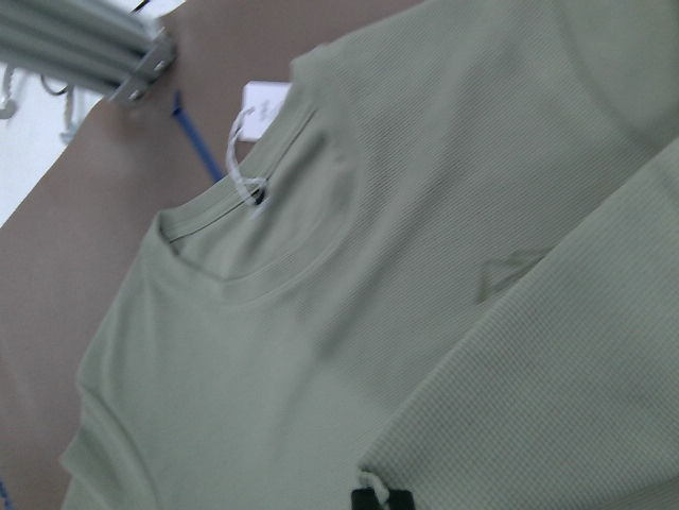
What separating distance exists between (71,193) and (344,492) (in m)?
0.34

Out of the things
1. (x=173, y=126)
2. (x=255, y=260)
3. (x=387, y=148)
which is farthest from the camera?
(x=173, y=126)

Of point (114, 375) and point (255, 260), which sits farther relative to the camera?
point (114, 375)

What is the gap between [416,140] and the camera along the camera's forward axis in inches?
11.87

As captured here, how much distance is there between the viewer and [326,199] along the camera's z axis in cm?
32.8

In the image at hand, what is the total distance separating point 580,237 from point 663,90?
100 millimetres

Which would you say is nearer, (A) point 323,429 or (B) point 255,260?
(A) point 323,429

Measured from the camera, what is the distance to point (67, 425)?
44.4cm

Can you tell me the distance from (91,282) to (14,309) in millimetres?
113

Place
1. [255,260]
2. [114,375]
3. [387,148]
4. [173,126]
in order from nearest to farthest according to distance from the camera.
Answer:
[387,148]
[255,260]
[173,126]
[114,375]

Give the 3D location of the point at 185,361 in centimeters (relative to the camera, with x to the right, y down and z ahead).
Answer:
(-12.2, 8.5, 38.3)

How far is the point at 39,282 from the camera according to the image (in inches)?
18.00

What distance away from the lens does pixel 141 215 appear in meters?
0.40

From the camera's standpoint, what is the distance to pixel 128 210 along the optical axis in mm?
407

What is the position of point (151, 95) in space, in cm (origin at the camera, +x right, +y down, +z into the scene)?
(-15.1, -12.6, 39.1)

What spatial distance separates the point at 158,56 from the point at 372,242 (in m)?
0.21

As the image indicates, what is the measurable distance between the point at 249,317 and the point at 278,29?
20.5 cm

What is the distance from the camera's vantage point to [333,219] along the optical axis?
326 mm

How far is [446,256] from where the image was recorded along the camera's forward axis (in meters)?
0.29

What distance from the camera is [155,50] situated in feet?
1.17

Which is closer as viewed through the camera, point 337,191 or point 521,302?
point 521,302

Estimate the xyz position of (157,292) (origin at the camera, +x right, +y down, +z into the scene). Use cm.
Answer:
(-14.8, 3.2, 39.5)

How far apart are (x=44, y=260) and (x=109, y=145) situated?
0.435 ft
